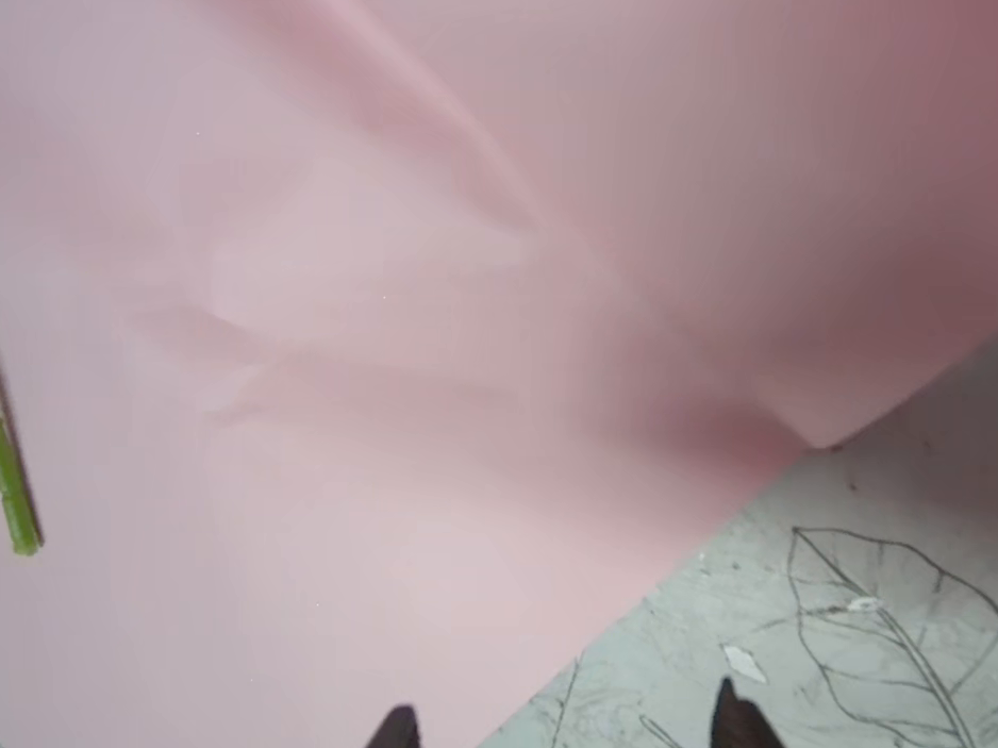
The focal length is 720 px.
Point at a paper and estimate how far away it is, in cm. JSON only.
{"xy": [505, 107], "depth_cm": 13.3}
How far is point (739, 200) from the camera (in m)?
0.122
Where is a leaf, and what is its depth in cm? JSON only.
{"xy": [917, 662], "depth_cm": 12.7}
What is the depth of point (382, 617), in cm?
16.9
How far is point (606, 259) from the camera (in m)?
0.132
